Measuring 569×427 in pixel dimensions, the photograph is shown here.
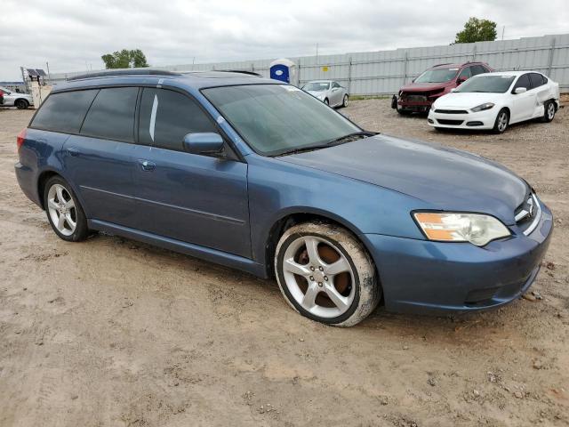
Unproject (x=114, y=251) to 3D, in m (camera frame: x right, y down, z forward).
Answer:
(-1.68, 0.37, 4.58)

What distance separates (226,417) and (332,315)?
3.35ft

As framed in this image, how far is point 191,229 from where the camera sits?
11.7 feet

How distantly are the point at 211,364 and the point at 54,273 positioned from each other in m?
2.12

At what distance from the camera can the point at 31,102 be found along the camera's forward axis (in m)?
28.0

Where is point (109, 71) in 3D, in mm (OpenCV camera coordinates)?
(-1692, -1373, 4496)

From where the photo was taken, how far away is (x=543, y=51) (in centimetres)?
2131

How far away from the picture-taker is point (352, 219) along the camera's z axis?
2.76 m

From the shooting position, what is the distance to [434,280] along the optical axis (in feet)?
8.55

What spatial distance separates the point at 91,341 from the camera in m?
3.01

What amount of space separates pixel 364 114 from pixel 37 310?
51.2ft

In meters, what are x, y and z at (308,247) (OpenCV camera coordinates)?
(0.15, 0.22, 3.03)

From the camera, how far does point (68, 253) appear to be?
4562 millimetres

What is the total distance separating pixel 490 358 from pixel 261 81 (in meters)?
2.87

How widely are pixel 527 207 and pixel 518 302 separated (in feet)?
2.40

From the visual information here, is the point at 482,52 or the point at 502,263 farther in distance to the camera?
the point at 482,52

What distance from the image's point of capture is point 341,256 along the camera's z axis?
2893 millimetres

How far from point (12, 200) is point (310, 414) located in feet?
19.9

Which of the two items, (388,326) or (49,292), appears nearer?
(388,326)

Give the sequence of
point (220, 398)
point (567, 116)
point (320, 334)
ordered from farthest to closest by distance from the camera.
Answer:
1. point (567, 116)
2. point (320, 334)
3. point (220, 398)

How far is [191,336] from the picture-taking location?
3.04m

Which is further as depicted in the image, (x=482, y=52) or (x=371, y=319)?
(x=482, y=52)

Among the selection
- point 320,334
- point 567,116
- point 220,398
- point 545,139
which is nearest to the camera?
point 220,398
